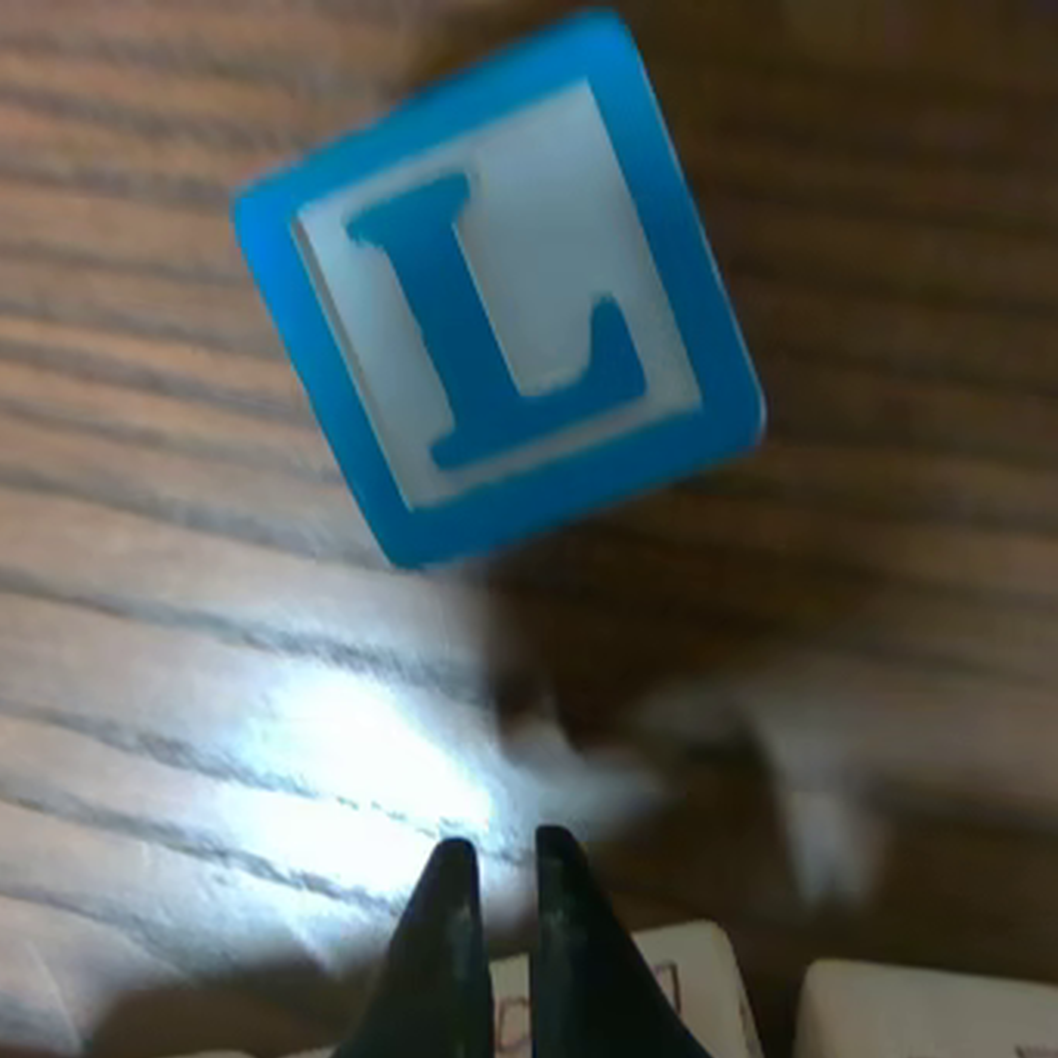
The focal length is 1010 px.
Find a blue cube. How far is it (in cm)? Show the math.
Location: (477, 245)
Endpoints: (417, 101), (597, 505)
Apparent size = sqrt((597 - 417)^2 + (505 - 101)^2) = 442 px
Actual size: about 3.0 cm
Distance = focal length * actual size / apparent size = 1010 * 3.0 / 442 = 6.9 cm
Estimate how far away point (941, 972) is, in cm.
11.0
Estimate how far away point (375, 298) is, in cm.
7.0
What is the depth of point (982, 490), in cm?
9.7
